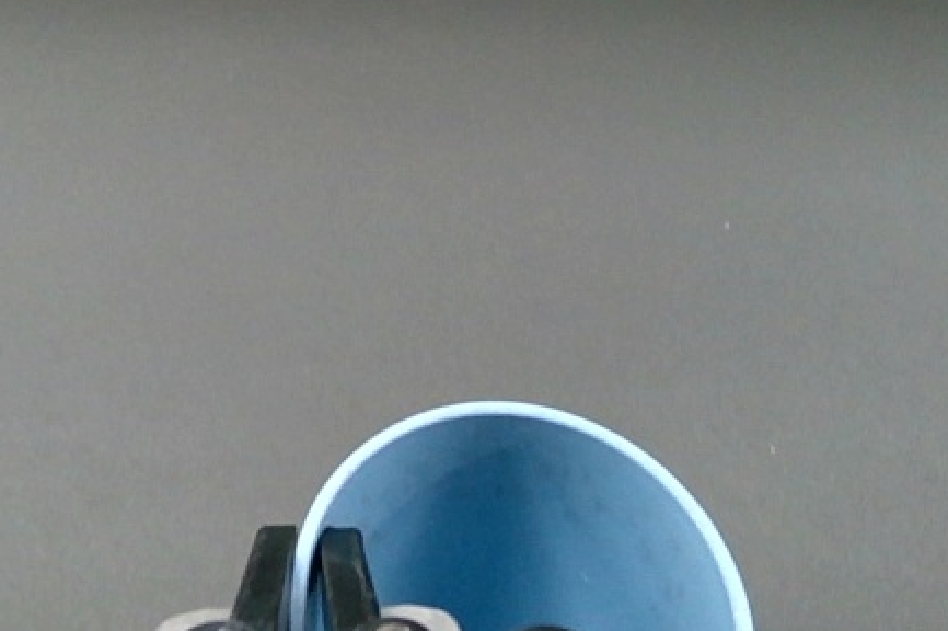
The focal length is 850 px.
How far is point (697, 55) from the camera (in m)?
0.359
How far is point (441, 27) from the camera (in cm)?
37.3
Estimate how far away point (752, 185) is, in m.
0.325
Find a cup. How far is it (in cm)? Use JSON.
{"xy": [511, 515], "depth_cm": 18.4}
